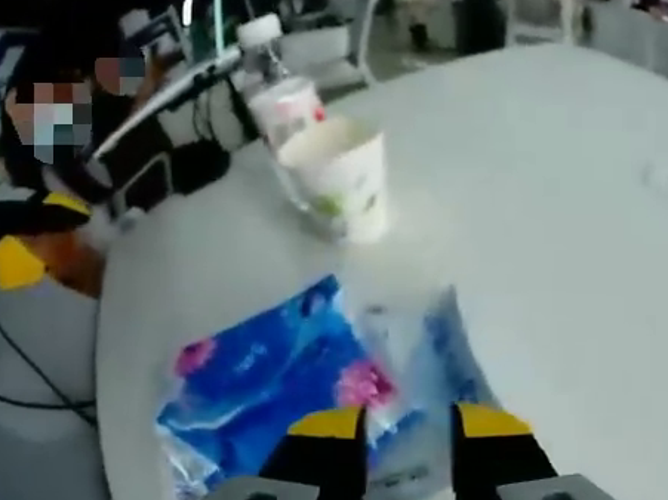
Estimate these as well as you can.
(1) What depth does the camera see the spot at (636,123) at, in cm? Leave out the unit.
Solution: 24
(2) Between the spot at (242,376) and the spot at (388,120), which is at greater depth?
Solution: spot at (388,120)
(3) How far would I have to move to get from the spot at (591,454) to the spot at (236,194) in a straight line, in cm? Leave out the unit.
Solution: 40
